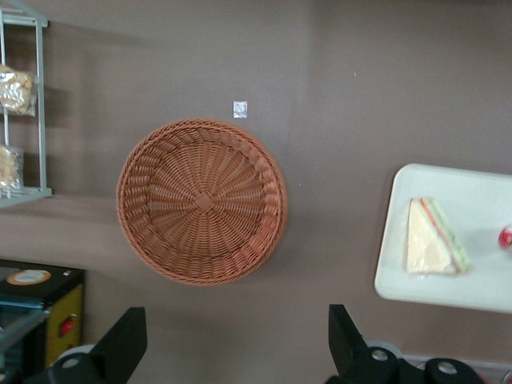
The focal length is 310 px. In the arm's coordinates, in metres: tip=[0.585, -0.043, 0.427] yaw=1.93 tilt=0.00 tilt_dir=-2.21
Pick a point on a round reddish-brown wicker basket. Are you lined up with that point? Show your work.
Round reddish-brown wicker basket: at (202, 200)
Spot straight below the gripper: (250, 188)
Offset right in the image ≈ -0.090 m
Offset up in the image ≈ -0.022 m
Image right, in the arm's axes = (cos(yaw), sin(yaw)) = (cos(1.93), sin(1.93)) = (-0.352, 0.936)
Image up, in the arm's axes = (-sin(yaw), cos(yaw)) = (-0.936, -0.352)
Move = offset right × image right + offset up × image up = -0.090 × (-0.352, 0.936) + (-0.022) × (-0.936, -0.352) = (0.052, -0.076) m
Target = tip + move = (0.585, -0.043) + (0.052, -0.076) = (0.637, -0.119) m
Distance to move = √(0.052² + (-0.076)²) = 0.092 m
Lined up (within 0.02 m)? 0.092 ≥ 0.02, so no
